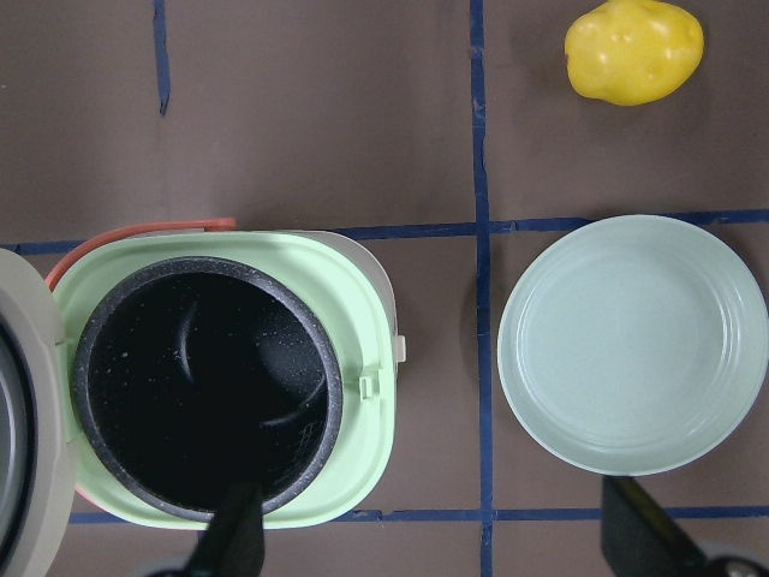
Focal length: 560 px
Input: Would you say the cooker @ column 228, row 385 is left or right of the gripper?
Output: Left.
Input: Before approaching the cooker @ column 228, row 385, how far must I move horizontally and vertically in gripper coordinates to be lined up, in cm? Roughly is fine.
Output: Move the gripper 12 centimetres to the left and 3 centimetres down.
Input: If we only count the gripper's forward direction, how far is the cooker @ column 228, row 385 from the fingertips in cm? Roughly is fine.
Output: 22 centimetres from the fingertips.
